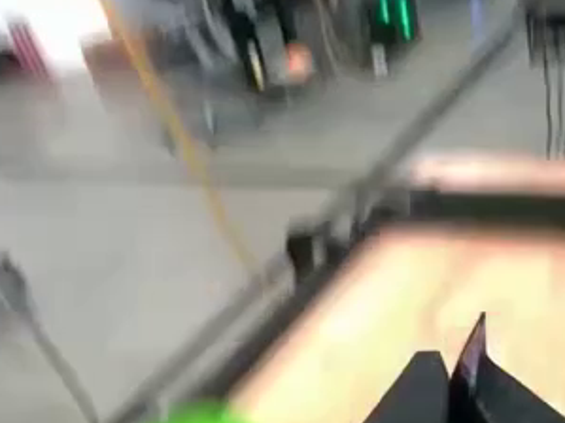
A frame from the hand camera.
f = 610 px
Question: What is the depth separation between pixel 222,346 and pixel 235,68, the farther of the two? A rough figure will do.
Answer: Approximately 8 feet.

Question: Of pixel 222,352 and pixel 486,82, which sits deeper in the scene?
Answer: Pixel 486,82.

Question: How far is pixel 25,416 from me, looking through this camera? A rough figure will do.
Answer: Approximately 7 feet.

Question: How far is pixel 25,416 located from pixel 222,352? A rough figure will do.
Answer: Approximately 2 feet.

